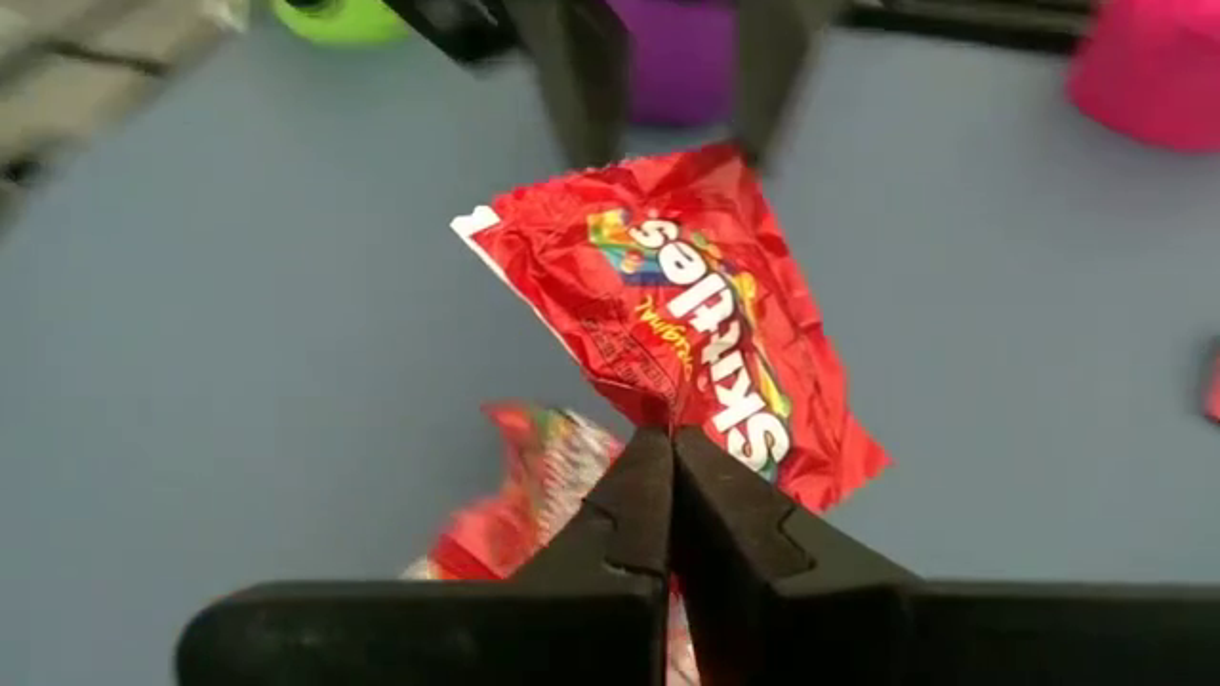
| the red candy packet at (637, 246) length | 96mm |
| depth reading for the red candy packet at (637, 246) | 130mm |
